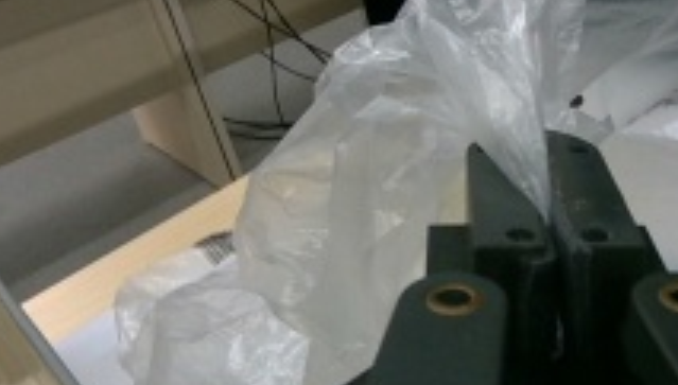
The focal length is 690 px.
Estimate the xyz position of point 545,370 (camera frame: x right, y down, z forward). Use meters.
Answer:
(0.025, 0.022, 0.083)

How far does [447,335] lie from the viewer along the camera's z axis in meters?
0.07

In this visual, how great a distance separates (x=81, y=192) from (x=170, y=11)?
75.6 centimetres

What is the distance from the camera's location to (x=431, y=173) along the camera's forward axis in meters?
0.15

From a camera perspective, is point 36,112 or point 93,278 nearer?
point 93,278

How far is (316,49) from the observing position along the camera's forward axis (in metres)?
1.83

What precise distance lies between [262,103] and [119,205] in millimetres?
547

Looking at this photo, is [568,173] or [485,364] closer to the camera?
[485,364]

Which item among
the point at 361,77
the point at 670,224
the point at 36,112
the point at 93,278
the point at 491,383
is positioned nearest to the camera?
the point at 491,383

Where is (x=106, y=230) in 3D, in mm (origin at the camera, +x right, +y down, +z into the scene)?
(-596, 95, 1979)

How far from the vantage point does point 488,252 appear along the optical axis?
0.08 metres

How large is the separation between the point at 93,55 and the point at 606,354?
5.542 feet

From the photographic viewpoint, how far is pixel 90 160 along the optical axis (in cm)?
237.6

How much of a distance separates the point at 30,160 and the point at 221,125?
3.026 ft

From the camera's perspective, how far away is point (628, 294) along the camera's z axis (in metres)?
0.08

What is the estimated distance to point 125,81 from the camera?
1.70 metres

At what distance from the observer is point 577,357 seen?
78 mm

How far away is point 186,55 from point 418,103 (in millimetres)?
1676

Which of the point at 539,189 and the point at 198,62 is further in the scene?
the point at 198,62

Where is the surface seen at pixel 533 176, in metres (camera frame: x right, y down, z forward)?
(0.029, -0.002, 0.101)

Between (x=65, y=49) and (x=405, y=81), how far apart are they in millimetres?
1586

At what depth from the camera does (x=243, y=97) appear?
7.754ft

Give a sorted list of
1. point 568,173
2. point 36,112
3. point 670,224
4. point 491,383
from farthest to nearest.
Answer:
1. point 36,112
2. point 670,224
3. point 568,173
4. point 491,383
